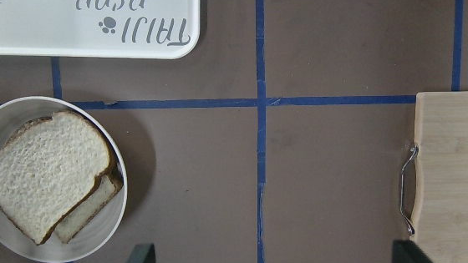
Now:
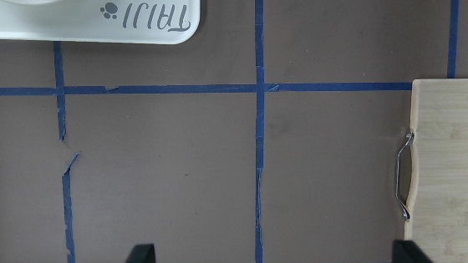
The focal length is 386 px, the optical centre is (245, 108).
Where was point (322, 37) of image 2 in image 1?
[324, 51]
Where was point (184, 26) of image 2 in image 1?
[183, 40]
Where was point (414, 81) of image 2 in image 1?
[419, 94]
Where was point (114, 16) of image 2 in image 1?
[113, 30]
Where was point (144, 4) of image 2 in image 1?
[143, 18]
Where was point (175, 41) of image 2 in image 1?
[174, 55]
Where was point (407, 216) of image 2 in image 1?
[412, 231]
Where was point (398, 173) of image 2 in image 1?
[402, 187]
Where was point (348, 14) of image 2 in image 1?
[351, 27]
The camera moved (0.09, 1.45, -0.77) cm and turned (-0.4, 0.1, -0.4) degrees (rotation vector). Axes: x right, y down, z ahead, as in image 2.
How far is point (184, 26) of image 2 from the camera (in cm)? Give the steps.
In image 1: (183, 40)
Lens distortion: small
Without the rotation = (183, 40) rotated by (0.4, -0.1, 0.4) degrees = (183, 37)
Disparity in y = 37 - 26 = 11 px
Pixels from centre = 37 - 108 = -71 px
Depth = (focal length · move down - pixels from centre · move ahead) / disparity = (386 · 1.45 - (-71) · (-0.77)) / 11 = (559.7 - 54.67) / 11 = 505.03 / 11 = 45.9 cm
